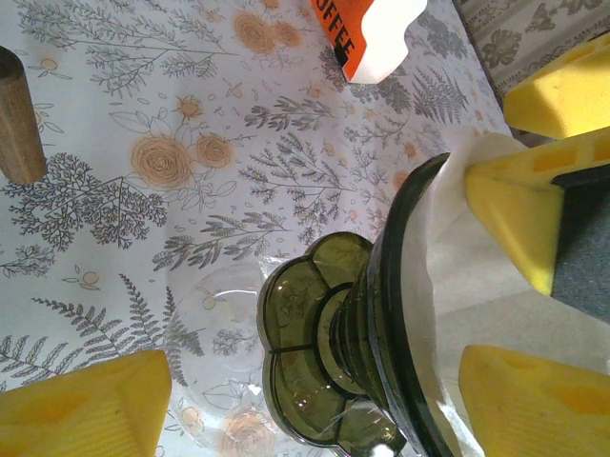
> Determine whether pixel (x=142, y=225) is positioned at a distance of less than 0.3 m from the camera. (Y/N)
Y
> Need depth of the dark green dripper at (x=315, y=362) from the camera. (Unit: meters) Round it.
0.15
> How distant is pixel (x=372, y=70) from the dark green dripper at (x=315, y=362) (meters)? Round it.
0.35
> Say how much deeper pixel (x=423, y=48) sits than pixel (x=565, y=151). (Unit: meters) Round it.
0.45
